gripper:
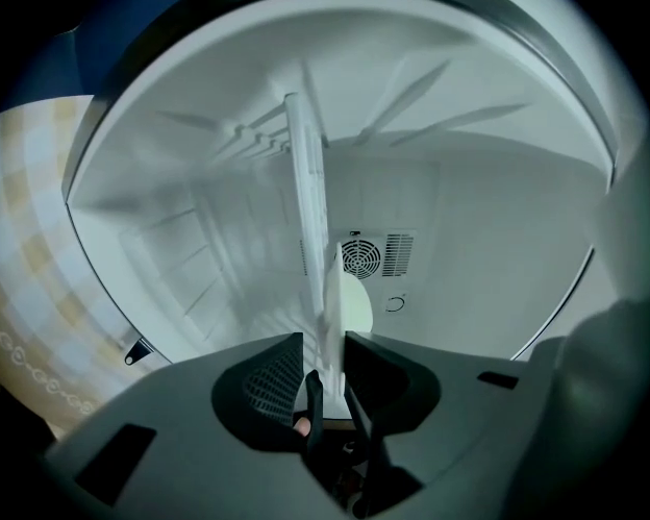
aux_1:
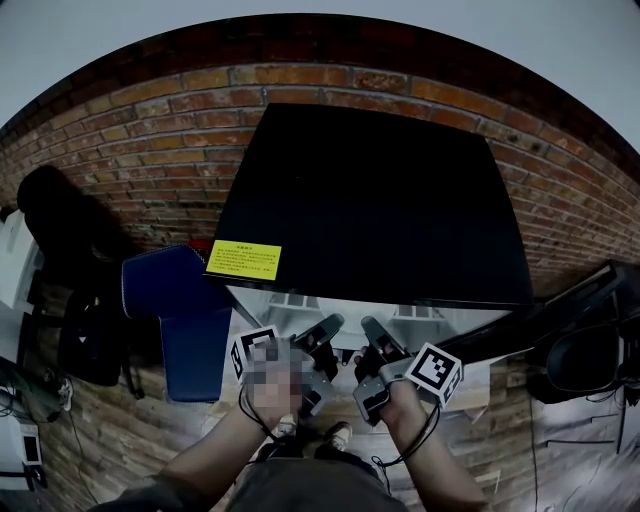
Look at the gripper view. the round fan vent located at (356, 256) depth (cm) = 26.2
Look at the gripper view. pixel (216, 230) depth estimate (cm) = 25.0
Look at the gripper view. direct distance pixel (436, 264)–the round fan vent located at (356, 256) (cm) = 15.2
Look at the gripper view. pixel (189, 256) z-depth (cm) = 20.5
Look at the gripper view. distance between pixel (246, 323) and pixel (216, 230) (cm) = 22.1
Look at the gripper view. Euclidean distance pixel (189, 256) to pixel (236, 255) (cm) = 9.1
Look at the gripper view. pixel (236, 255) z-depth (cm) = 28.5
